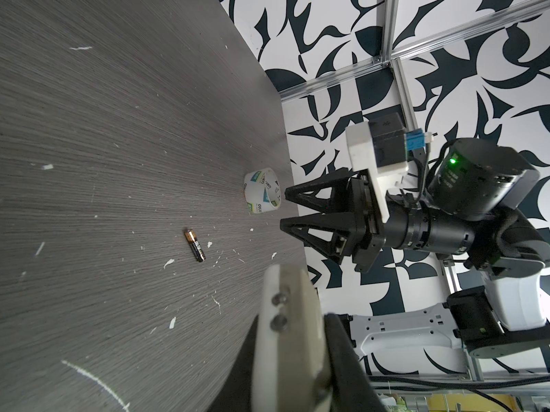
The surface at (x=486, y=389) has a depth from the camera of 0.62 m.
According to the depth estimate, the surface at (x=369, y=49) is 0.78 m from the camera.
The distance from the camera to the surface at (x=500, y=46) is 0.69 m.
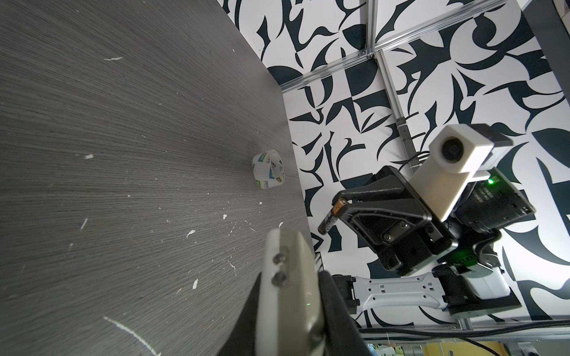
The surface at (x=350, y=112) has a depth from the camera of 0.87 m.
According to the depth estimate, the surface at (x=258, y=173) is 0.47 m from the camera.
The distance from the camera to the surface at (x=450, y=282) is 0.44 m.
